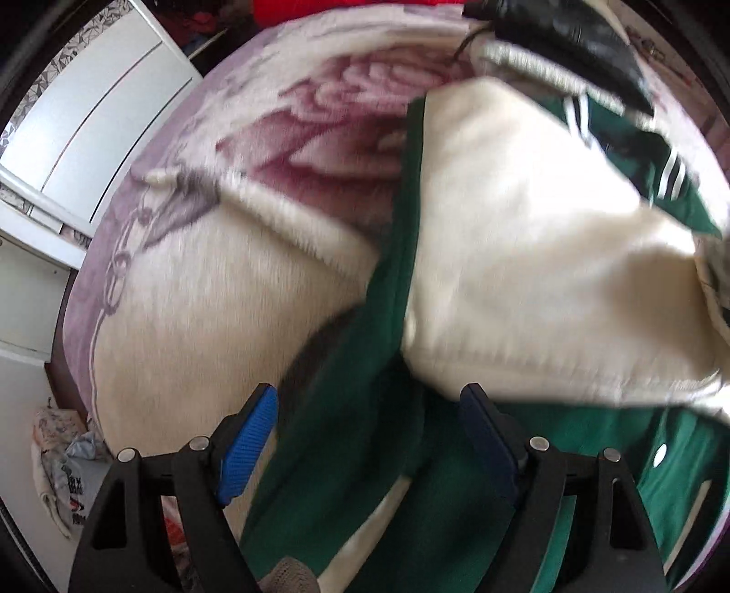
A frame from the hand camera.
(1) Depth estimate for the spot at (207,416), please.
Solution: approximately 202 mm
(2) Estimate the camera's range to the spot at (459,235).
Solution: approximately 155 mm
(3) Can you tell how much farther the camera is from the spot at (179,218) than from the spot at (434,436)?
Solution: approximately 130 mm
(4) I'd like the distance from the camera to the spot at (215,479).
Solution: approximately 60 mm
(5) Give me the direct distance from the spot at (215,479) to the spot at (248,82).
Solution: approximately 598 mm
